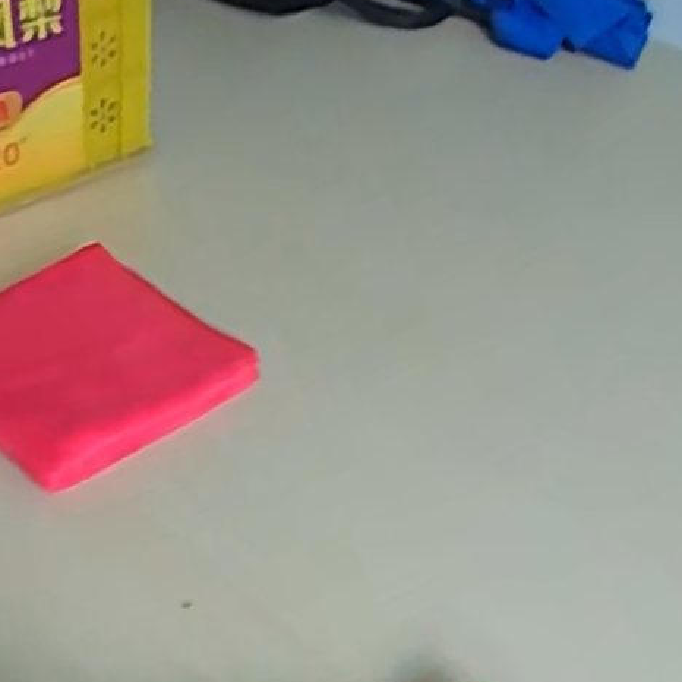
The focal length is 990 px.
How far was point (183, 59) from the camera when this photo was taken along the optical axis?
1178 millimetres

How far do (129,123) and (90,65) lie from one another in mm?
93

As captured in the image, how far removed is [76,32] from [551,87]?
0.735m

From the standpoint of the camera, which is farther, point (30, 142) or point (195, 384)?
point (30, 142)

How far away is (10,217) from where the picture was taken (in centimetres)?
84.4

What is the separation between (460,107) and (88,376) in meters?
0.859

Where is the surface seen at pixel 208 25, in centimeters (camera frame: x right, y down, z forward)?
(-17.3, -41.1, 129.7)

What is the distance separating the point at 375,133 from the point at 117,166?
430mm

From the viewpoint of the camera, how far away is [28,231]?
85.9 centimetres

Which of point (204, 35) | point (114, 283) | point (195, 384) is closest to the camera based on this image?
point (195, 384)

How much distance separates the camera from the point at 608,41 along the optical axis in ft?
4.641

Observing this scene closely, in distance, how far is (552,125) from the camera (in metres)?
1.313

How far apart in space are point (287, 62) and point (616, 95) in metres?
0.438

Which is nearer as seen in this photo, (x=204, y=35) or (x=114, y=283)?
(x=114, y=283)

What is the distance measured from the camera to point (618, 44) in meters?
1.417

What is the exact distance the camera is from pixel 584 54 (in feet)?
4.608

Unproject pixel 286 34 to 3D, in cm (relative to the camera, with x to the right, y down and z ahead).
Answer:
(-7.6, -42.1, 137.0)

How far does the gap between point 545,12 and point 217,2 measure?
466 millimetres

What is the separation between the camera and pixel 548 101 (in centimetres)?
134.0

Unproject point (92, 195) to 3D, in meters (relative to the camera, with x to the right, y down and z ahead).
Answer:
(-0.226, -0.133, 0.902)

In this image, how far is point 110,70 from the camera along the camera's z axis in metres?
0.890

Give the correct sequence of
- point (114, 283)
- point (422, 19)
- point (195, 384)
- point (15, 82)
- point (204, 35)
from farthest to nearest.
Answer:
point (422, 19)
point (204, 35)
point (15, 82)
point (114, 283)
point (195, 384)

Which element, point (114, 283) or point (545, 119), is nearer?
point (114, 283)
